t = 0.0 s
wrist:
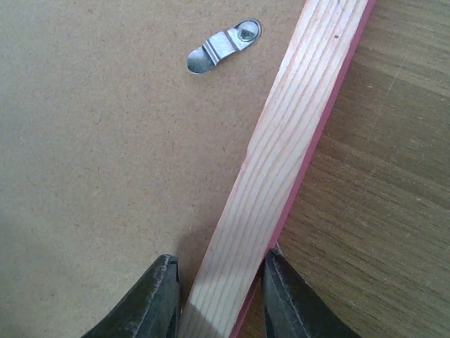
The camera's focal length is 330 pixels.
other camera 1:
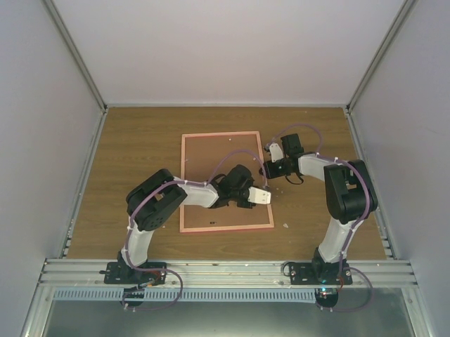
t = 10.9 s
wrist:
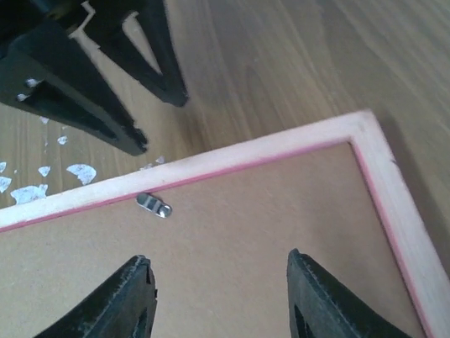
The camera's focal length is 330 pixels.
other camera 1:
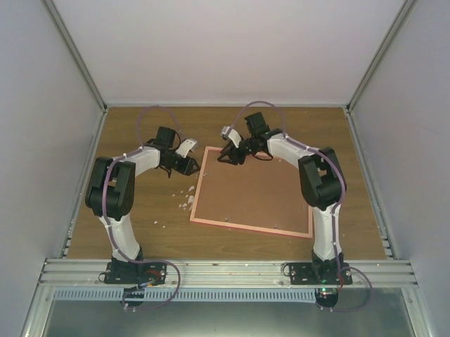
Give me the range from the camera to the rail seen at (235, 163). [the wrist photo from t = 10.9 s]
194 millimetres
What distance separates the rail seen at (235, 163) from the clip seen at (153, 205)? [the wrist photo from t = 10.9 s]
57 millimetres
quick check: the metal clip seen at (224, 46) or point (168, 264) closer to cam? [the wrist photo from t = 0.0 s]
Point (168, 264)
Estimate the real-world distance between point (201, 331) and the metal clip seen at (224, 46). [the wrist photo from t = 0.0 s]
86 millimetres
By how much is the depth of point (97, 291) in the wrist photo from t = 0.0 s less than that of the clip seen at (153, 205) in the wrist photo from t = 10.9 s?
83 millimetres
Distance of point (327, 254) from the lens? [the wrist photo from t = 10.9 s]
174 millimetres
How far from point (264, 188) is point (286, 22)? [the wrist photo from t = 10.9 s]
132 millimetres
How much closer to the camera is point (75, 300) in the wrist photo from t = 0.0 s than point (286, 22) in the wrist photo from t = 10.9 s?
121 millimetres
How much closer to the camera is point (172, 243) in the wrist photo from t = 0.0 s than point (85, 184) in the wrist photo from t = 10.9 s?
122 millimetres
